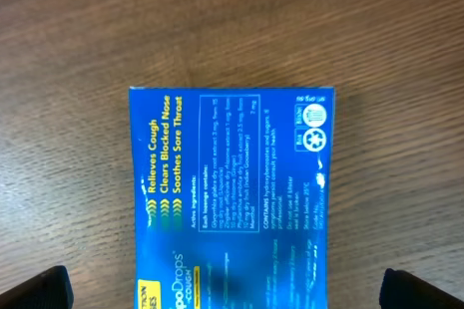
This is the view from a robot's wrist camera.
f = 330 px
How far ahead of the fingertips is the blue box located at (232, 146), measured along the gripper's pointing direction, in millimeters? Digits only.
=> 41
